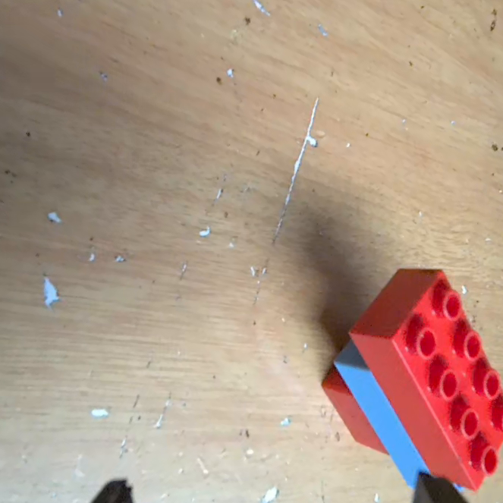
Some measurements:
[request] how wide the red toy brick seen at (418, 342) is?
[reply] 3.4 centimeters
